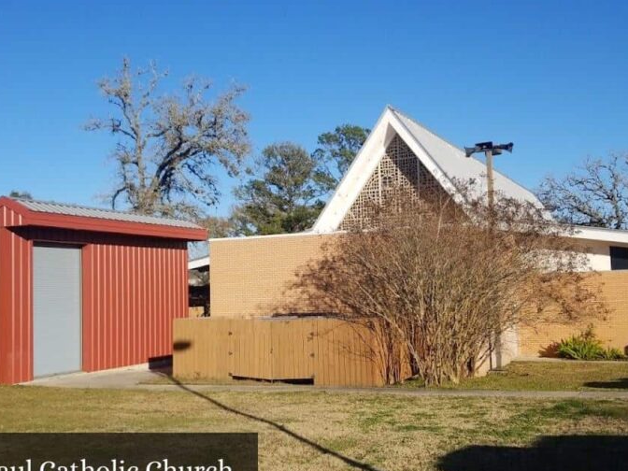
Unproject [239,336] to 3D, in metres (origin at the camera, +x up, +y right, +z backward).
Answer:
(-2.26, -1.66, -17.65)

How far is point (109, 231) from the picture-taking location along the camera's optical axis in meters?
19.5

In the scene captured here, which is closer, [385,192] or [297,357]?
[297,357]

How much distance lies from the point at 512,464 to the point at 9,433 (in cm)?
650

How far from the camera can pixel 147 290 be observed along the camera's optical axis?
21.3 m

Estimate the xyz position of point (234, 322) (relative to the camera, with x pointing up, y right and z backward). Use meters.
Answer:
(-1.97, -1.80, -17.83)

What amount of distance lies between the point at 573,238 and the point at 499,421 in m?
10.3

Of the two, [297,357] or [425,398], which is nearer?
[425,398]

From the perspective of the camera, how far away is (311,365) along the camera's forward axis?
669 inches

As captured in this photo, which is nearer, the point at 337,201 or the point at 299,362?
the point at 299,362

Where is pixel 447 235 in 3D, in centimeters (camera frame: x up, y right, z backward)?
(-1, 261, -1569)

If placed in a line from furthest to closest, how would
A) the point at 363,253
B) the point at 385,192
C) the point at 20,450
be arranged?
the point at 385,192 → the point at 363,253 → the point at 20,450

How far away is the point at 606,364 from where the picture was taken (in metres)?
19.7

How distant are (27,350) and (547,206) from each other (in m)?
16.7

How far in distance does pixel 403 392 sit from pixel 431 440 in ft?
17.3

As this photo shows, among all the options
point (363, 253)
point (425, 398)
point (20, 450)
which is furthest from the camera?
point (363, 253)

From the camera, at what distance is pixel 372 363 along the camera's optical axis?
1651 cm

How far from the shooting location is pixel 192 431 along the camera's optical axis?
10.6 metres

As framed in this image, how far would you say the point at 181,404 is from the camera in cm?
1352

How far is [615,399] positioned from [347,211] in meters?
12.8

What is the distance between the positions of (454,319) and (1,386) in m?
9.54

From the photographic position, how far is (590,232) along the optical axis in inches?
901

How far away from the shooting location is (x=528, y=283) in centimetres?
1694
